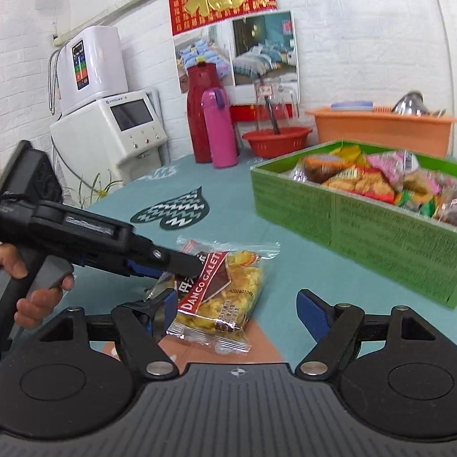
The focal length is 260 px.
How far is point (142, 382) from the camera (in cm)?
5.2
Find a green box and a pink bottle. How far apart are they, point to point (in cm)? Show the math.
Green box: pixel (430, 255), depth ≈ 16.3 cm
Pink bottle: pixel (214, 98), depth ≈ 55.1 cm
Difference in the image plane ≈ 37.7 cm
Depth difference = 55.1 - 16.3 = 38.8 cm
Distance = √(difference in the image plane² + depth difference²) = √(37.7² + 38.8²) = 54.1 cm
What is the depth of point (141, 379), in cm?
5.3
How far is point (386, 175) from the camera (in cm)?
24.0
